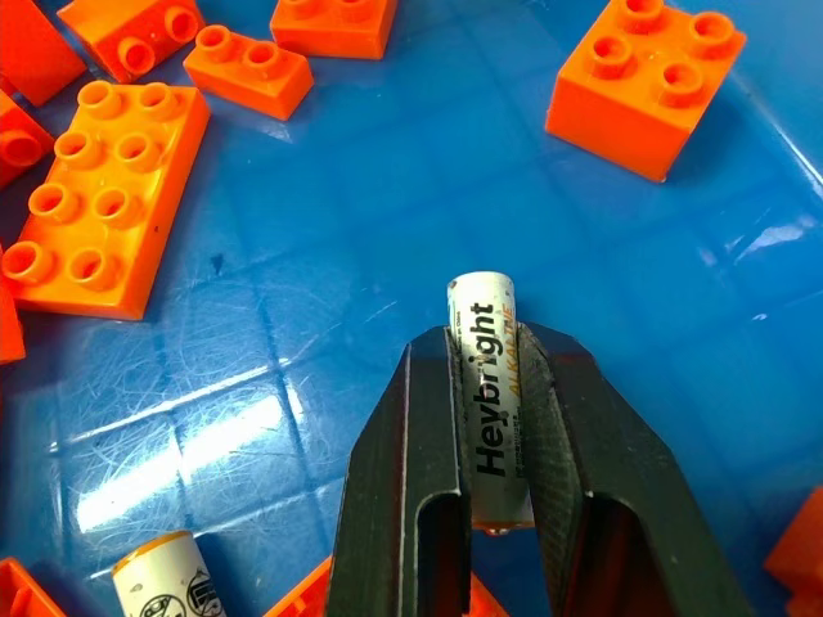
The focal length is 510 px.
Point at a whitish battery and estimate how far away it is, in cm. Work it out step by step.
Pixel: (477, 298)
Opposite edges: (477, 271), (503, 530)
Size in pixels = sqrt((503 - 477)^2 + (530 - 271)^2) = 260 px
Actual size ≈ 4.8 cm
Distance = focal length * actual size / size in pixels = 510 * 4.8 / 260 = 9.4 cm
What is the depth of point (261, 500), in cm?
10.4
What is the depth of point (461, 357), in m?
0.095
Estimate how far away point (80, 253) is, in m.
0.112
